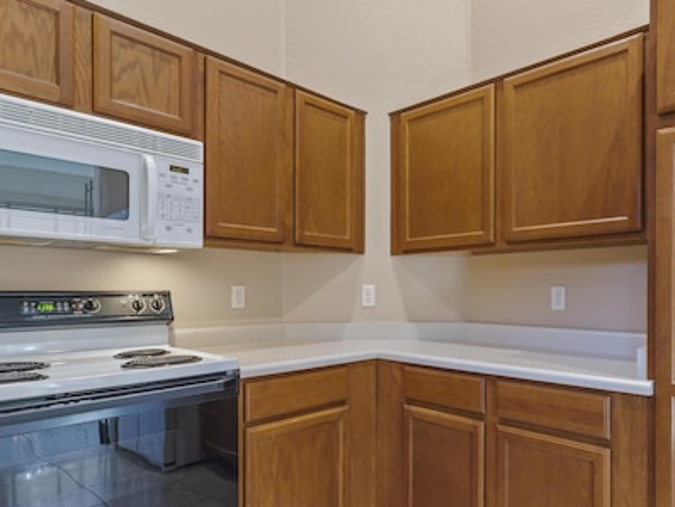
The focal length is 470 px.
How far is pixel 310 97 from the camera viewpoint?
2.50m

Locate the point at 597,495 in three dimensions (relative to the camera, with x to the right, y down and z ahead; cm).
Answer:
(88, 82, 143)

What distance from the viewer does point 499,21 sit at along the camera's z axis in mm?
2655

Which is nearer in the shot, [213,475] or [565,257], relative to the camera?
[213,475]

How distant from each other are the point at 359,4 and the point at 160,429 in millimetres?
2559

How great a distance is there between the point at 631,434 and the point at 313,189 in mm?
1785

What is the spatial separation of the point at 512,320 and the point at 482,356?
1.54 feet

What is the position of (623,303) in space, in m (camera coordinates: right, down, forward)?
(1.28, 0.22, 1.94)

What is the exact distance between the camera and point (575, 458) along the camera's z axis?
1502mm

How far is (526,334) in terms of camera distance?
2297 millimetres

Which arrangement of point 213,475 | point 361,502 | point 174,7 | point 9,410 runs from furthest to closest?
point 174,7 → point 361,502 → point 213,475 → point 9,410

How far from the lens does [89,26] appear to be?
6.26 feet

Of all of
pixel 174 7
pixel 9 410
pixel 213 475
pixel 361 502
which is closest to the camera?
pixel 9 410

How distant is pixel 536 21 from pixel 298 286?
6.33ft

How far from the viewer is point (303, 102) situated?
97.2 inches

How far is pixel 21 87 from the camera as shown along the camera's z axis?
5.77ft

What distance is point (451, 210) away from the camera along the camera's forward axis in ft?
7.66

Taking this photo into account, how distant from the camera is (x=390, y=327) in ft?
9.05

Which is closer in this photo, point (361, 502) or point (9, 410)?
point (9, 410)

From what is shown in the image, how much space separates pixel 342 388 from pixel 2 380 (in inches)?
46.7

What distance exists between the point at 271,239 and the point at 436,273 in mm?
986

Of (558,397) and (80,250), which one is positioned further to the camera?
(80,250)

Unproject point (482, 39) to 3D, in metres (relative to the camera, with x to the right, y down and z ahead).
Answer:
(0.84, -1.21, 2.74)
